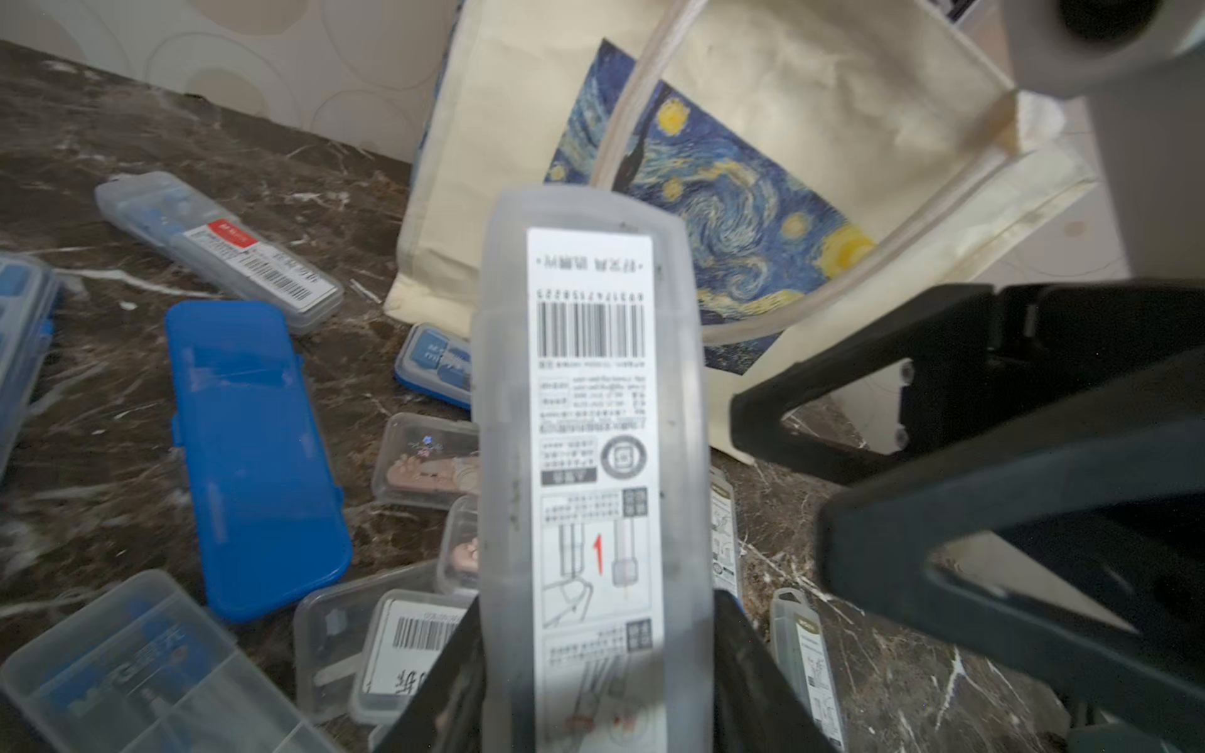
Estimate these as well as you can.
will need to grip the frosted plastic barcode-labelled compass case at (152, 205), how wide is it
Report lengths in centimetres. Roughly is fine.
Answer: 4 cm
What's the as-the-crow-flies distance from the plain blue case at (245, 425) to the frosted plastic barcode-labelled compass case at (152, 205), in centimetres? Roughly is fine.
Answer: 15 cm
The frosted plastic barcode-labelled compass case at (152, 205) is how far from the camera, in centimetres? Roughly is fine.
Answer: 25 cm
